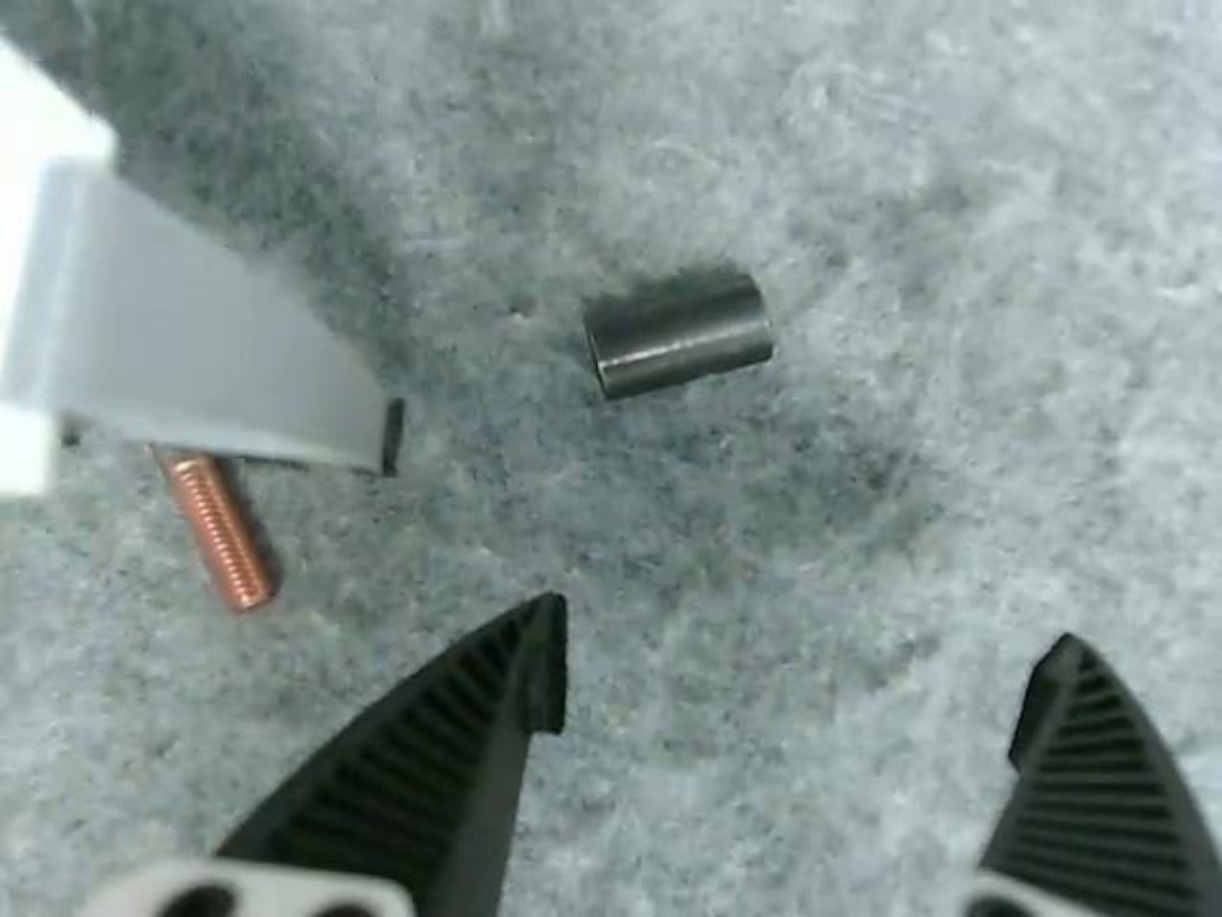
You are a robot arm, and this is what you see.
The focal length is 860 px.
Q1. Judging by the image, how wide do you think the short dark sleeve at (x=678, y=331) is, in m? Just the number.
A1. 0.034

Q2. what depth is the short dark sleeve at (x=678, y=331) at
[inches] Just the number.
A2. 6.4

